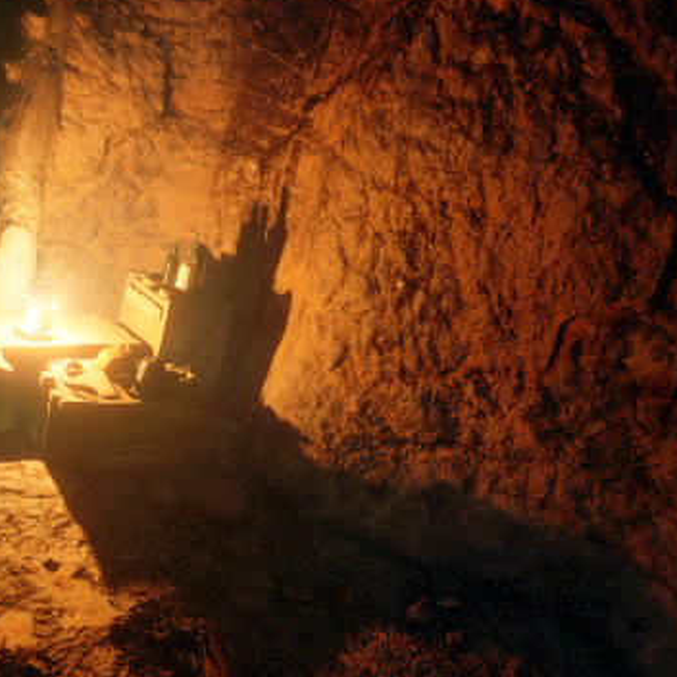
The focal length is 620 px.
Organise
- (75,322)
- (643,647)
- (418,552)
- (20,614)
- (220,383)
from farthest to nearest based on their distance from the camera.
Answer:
(220,383)
(75,322)
(418,552)
(643,647)
(20,614)

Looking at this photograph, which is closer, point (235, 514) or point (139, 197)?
point (235, 514)

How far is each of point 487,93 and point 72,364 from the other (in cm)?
317

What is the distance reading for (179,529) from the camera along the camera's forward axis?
3.75m

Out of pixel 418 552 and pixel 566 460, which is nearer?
pixel 566 460

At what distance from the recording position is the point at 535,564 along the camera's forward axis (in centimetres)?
390

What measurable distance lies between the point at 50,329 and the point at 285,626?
2602 mm

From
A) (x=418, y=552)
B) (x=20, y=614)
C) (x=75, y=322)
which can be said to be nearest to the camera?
(x=20, y=614)

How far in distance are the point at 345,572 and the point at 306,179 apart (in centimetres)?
303

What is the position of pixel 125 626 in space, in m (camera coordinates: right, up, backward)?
(-0.98, -1.34, -2.85)

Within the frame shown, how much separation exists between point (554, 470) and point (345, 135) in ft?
8.87

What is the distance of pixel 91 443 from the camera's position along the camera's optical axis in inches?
159

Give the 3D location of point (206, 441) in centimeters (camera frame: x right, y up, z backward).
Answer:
(-94, -76, -451)

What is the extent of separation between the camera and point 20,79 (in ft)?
14.1

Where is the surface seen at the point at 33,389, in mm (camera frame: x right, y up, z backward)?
(-2086, -368, -4432)

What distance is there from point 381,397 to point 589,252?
66.1 inches

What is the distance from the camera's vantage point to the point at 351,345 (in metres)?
4.44

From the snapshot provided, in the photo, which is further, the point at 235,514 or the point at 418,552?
the point at 418,552

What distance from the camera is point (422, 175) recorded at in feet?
13.3

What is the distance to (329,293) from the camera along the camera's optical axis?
14.8ft

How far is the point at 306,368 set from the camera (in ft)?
14.9

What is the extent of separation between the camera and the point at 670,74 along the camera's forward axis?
307cm

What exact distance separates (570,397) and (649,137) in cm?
151
